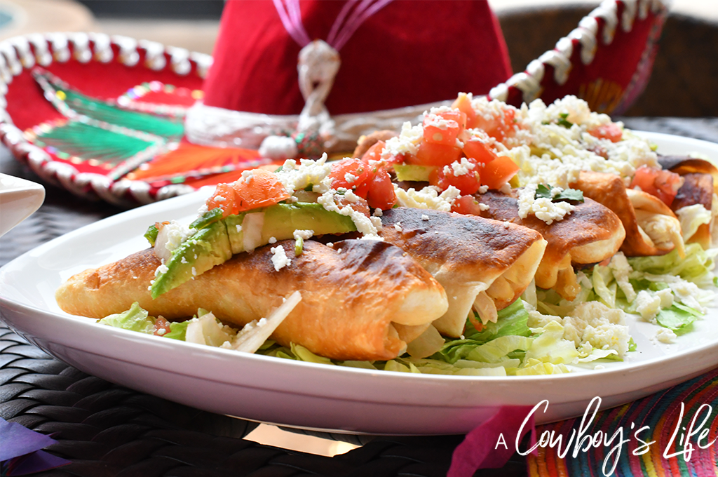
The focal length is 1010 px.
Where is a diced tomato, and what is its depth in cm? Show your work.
Location: (248, 193)
Edge pixels: (207, 203), (282, 184)
Span in pixels = √((282 − 207)² + (203 − 184)²) = 77 px
Real span ≈ 2.6 cm
Distance = focal length × real span ÷ span in pixels = 1010 × 2.6 ÷ 77 = 34.1 cm
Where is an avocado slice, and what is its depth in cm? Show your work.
Location: (233, 238)
Edge pixels: (150, 288), (347, 216)
Span in pixels = √((347 − 150)² + (288 − 216)²) = 210 px
Real span ≈ 6.9 cm
Distance = focal length × real span ÷ span in pixels = 1010 × 6.9 ÷ 210 = 33.2 cm
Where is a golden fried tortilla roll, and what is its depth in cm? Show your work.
Location: (256, 289)
Edge pixels: (61, 286), (446, 303)
Span in pixels = √((446 − 61)² + (303 − 286)²) = 385 px
Real span ≈ 12.2 cm
Distance = focal length × real span ÷ span in pixels = 1010 × 12.2 ÷ 385 = 32.0 cm
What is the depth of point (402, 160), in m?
0.401
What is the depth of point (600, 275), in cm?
39.3
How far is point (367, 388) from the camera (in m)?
0.280
